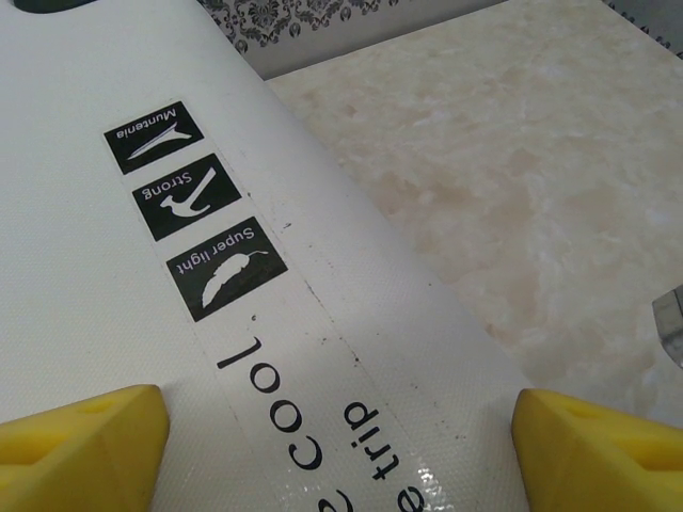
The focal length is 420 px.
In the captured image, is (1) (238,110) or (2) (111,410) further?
(1) (238,110)

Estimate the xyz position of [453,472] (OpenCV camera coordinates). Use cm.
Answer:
(2.5, 4.5, 8.8)

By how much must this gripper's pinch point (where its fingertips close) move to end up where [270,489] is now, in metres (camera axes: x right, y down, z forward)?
(-0.014, 0.013, -0.008)

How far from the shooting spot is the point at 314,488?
0.281 ft

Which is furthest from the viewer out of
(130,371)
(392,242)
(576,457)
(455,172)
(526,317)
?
(455,172)

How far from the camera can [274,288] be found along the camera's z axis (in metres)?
0.106

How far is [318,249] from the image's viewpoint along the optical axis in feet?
0.372

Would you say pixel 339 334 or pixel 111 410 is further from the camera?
pixel 339 334

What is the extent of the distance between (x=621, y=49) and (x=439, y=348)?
544 mm

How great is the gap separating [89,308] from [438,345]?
0.088m

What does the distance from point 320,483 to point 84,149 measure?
0.117 m

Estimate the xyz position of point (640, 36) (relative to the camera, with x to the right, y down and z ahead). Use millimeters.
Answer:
(356, -259, 483)

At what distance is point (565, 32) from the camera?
489 mm

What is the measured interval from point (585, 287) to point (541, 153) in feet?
0.467

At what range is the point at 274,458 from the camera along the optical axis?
8.9 centimetres

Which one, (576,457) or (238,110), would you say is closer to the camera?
(576,457)

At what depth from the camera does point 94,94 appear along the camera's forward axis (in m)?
0.139

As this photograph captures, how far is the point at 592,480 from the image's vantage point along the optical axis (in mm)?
66

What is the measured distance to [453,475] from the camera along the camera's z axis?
3.46 inches

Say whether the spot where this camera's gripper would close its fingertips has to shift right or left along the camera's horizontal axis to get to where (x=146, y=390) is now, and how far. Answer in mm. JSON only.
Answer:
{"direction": "left", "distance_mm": 40}

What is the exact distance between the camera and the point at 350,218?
4.77 inches

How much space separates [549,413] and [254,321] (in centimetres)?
6.6

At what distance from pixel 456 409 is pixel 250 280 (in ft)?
0.191

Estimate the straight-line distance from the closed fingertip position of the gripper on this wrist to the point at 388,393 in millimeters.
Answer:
12

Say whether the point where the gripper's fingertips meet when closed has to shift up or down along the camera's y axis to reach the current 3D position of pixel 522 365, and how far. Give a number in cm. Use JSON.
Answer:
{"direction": "down", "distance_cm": 4.4}

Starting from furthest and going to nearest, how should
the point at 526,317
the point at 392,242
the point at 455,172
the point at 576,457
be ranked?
the point at 455,172, the point at 526,317, the point at 392,242, the point at 576,457

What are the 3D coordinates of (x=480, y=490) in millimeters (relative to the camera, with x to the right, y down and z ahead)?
(31, 48, 87)
